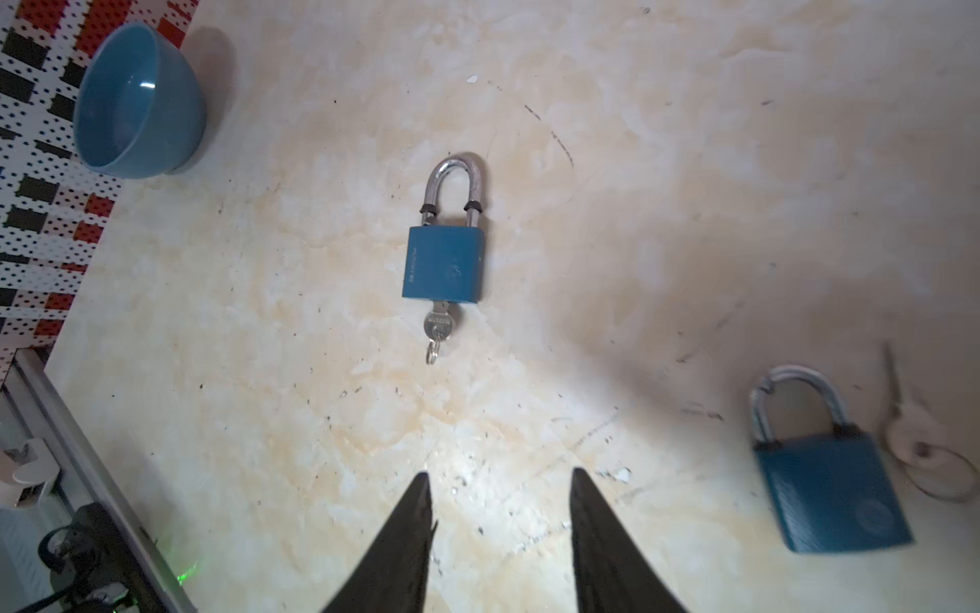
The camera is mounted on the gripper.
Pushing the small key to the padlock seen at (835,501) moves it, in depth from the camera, closer
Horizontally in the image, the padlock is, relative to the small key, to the right.
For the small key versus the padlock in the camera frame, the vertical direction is up.
